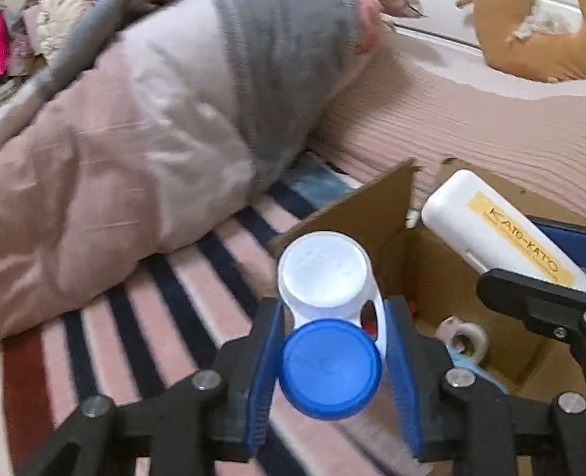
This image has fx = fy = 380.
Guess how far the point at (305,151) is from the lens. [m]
0.617 m
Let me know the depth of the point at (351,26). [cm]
45.1 cm
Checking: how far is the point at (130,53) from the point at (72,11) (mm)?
1532 mm
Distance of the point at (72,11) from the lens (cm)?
134.4 cm
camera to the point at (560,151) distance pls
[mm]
372 mm
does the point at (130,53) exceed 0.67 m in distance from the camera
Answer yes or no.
No
